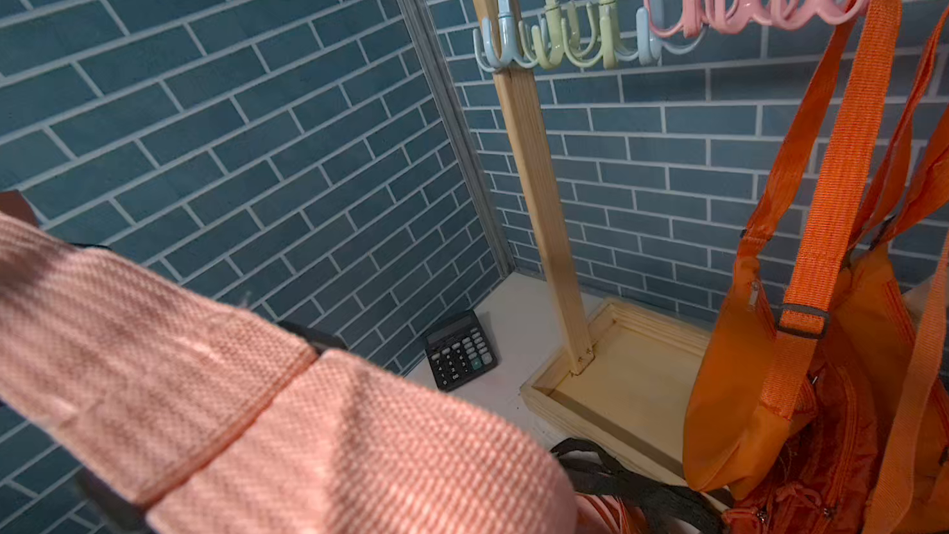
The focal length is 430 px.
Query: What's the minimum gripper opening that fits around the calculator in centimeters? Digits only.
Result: 11.7
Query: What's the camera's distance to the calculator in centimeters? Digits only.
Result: 82.6
